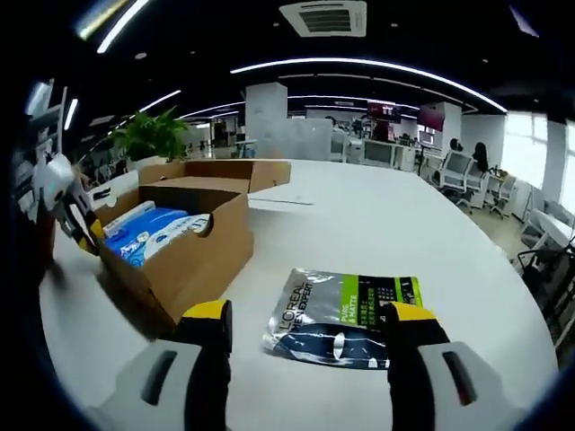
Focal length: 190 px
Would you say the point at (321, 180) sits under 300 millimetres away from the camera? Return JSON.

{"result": false}

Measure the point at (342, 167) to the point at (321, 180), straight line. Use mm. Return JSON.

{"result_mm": 265}

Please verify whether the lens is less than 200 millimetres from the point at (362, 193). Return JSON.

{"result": false}

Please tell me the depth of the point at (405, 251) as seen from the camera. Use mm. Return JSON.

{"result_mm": 265}

